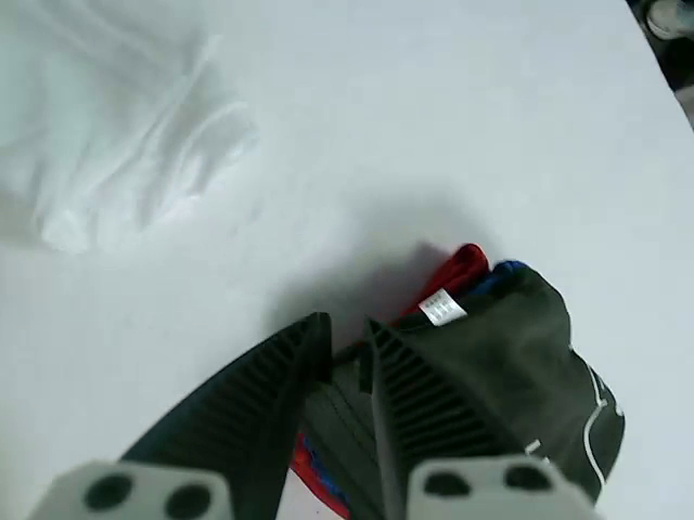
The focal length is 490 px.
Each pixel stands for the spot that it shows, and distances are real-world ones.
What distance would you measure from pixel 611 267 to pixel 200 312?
0.925ft

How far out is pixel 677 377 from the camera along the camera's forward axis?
1.243 feet

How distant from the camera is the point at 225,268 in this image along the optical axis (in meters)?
0.250

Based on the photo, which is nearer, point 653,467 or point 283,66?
point 283,66

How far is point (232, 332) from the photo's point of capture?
0.251 metres

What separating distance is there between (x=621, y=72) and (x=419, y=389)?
0.344 metres

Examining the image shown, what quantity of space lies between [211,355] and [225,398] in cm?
15.7

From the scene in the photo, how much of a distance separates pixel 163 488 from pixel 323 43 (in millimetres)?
247

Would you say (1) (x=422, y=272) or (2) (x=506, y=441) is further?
(1) (x=422, y=272)

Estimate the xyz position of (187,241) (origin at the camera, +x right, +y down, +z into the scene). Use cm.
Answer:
(-8.4, -1.0, 24.3)

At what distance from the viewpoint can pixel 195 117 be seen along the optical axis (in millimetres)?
243

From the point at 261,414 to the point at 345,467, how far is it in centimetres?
13.1

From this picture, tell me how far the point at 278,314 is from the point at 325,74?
0.134m

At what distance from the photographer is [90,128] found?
8.88 inches

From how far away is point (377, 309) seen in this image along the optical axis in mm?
282

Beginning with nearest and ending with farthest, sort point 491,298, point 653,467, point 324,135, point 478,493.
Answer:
point 478,493 < point 491,298 < point 324,135 < point 653,467

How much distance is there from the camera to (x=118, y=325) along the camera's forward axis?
0.761 feet

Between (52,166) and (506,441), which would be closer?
(506,441)

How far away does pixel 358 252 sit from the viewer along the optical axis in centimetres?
27.7

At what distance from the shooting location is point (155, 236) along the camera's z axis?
237 millimetres

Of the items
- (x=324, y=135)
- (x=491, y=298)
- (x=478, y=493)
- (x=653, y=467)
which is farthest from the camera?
(x=653, y=467)

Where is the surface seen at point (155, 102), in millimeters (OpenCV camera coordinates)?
(-97, -76, 235)

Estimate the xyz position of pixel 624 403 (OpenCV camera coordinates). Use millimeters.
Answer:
(194, 104, 358)
